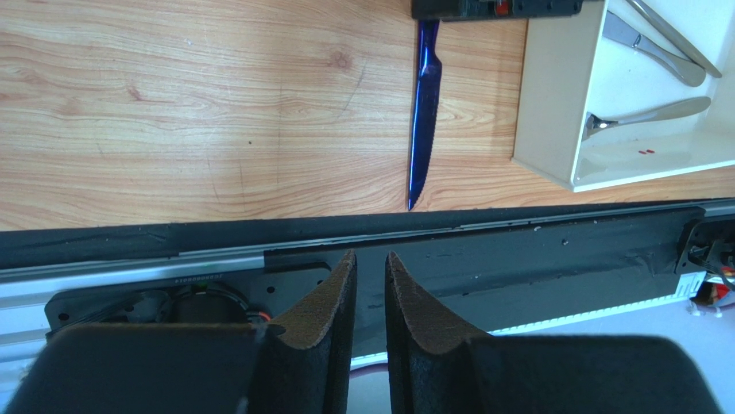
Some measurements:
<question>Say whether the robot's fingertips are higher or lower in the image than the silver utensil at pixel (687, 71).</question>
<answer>lower</answer>
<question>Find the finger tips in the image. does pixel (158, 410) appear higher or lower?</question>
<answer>lower</answer>
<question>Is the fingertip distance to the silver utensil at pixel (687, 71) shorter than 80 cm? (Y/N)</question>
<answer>Y</answer>
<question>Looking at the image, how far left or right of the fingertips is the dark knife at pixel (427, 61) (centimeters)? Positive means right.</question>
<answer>3.9</answer>
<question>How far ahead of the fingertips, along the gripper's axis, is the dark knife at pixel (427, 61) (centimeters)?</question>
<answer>17.7</answer>
